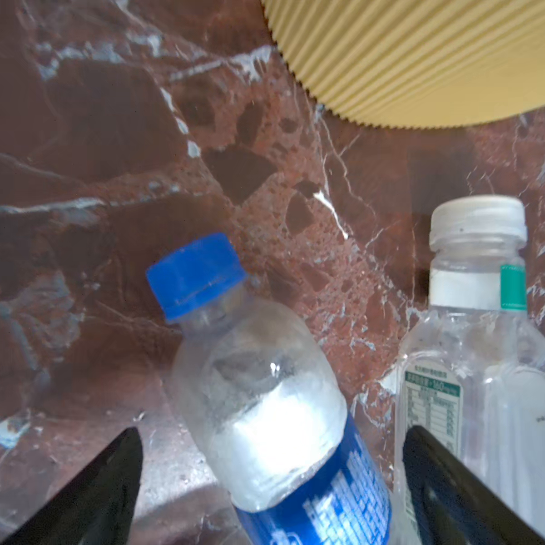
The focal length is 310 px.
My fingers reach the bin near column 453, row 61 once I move 0.06 m to the right, 0.10 m up and 0.05 m forward.
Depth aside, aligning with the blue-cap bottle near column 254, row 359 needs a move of 0.01 m to the left and 0.02 m up.
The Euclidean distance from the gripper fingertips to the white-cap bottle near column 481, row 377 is 0.09 m.
